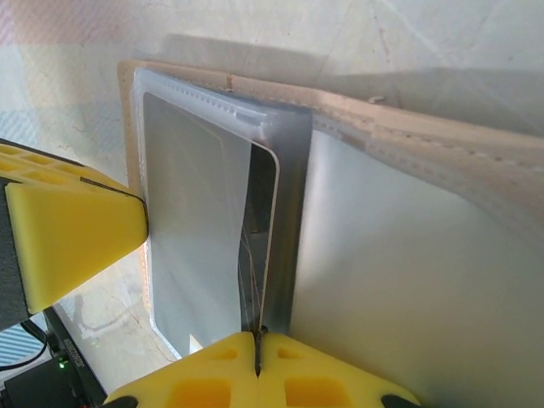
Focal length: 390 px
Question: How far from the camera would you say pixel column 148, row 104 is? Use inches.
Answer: 4.3

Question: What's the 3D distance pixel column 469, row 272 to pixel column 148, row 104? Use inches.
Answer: 3.6

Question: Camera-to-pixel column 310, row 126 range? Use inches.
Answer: 3.1

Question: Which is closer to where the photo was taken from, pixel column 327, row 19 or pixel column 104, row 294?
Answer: pixel column 327, row 19

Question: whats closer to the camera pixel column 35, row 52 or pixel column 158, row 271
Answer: pixel column 158, row 271

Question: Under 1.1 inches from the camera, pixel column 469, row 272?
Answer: No.

